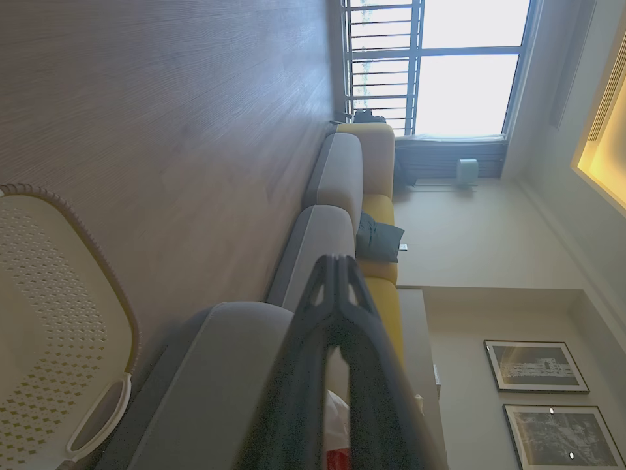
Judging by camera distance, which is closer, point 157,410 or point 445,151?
point 157,410

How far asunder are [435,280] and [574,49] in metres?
2.404

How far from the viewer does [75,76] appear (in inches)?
21.00

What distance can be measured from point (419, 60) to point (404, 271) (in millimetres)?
2209

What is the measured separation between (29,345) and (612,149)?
11.327 feet

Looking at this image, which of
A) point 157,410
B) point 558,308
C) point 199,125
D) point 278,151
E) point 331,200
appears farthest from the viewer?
point 558,308

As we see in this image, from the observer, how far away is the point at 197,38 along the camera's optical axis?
859 millimetres

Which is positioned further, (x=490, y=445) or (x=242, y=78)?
(x=490, y=445)

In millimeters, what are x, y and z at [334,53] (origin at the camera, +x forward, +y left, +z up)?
(3080, -212, 1800)

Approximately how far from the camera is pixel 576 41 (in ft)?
7.987

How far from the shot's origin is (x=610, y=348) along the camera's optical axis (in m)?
1.857

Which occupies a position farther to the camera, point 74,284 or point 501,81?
point 501,81

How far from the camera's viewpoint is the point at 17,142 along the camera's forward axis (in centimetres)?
45.8

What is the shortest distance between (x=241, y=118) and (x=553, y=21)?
3.100 metres

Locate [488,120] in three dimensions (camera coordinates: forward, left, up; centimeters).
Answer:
(328.6, -192.9, 126.4)

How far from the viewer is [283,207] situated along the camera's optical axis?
1673 millimetres

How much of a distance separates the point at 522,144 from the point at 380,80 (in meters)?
1.662

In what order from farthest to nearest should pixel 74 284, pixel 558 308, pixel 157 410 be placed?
1. pixel 558 308
2. pixel 157 410
3. pixel 74 284

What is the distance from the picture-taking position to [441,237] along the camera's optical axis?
2740 millimetres

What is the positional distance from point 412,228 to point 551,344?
1380 millimetres

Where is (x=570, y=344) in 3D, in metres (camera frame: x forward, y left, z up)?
(2.085, -1.834, -0.787)

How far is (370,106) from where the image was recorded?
3447 millimetres

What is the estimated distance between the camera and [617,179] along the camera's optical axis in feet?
7.302
